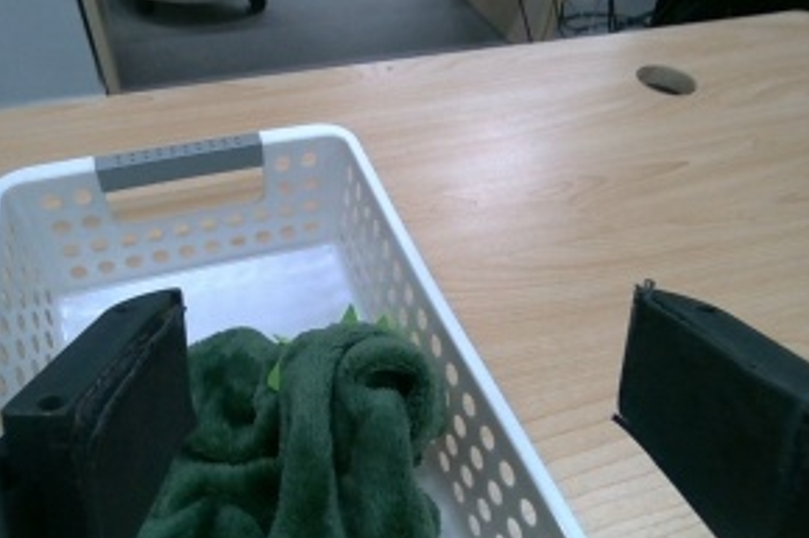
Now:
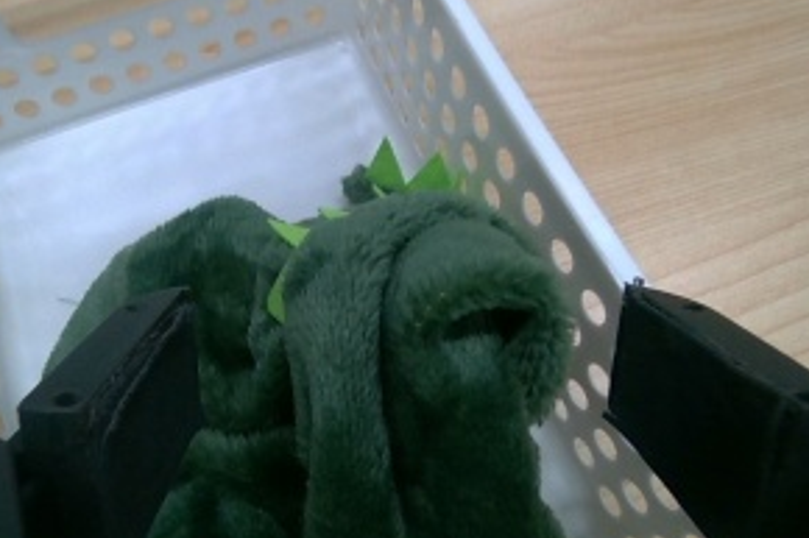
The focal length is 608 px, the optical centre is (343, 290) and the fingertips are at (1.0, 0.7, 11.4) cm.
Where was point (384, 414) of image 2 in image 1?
[330, 426]
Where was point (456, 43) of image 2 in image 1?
[397, 247]
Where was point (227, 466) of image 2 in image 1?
[229, 482]
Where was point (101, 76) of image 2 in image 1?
[162, 251]
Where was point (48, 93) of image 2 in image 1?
[123, 258]
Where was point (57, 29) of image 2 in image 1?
[142, 218]
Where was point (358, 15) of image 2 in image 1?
[341, 229]
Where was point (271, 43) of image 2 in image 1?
[279, 241]
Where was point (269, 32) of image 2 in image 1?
[279, 234]
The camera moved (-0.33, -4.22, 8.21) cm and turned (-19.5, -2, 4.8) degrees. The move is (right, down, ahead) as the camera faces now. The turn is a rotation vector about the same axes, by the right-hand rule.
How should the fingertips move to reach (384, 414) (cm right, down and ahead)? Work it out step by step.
Same point in image 1: (330, 426)
Lens distortion: small
Corrected for the turn = (330, 426) rotated by (19.5, 2, -4.8) degrees = (354, 216)
Disparity in y = 216 - 414 = -198 px
Pixels from centre = 216 - 290 = -74 px
Depth = (focal length * move down - pixels from centre * move ahead) / disparity = (608 * (-4.22) - (-74) * 8.21) / (-198) = (-2565.76 - (-607.54)) / (-198) = -1958.22 / (-198) = 9.9 cm
Right of the camera = (x - centre x) * depth / focal length = (384 - 343) * 9.9 / 608 = 0.7 cm
Down from the camera = (y - centre y) * depth / focal length = (414 - 290) * 9.9 / 608 = 2.0 cm
Offset = (right, down, depth) - fingertips = (0.7, 2.0, 9.9) - (1.0, 0.7, 11.4) = (-0.3, 1.3, -1.5) cm
Between the fingers? yes
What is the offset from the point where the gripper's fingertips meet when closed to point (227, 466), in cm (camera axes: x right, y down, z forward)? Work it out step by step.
Same point in image 1: (229, 482)
Lens distortion: small
Corrected for the turn = (229, 482) rotated by (19.5, 2, -4.8) degrees = (263, 276)
Disparity in y = 276 - 466 = -190 px
Pixels from centre = 276 - 290 = -14 px
Depth = (focal length * move down - pixels from centre * move ahead) / disparity = (608 * (-4.22) - (-14) * 8.21) / (-190) = (-2565.76 - (-114.94)) / (-190) = -2450.82 / (-190) = 12.9 cm
Right of the camera = (x - centre x) * depth / focal length = (227 - 343) * 12.9 / 608 = -2.5 cm
Down from the camera = (y - centre y) * depth / focal length = (466 - 290) * 12.9 / 608 = 3.7 cm
Offset = (right, down, depth) - fingertips = (-2.5, 3.7, 12.9) - (1.0, 0.7, 11.4) = (-3.5, 3.0, 1.5) cm
Between the fingers? no
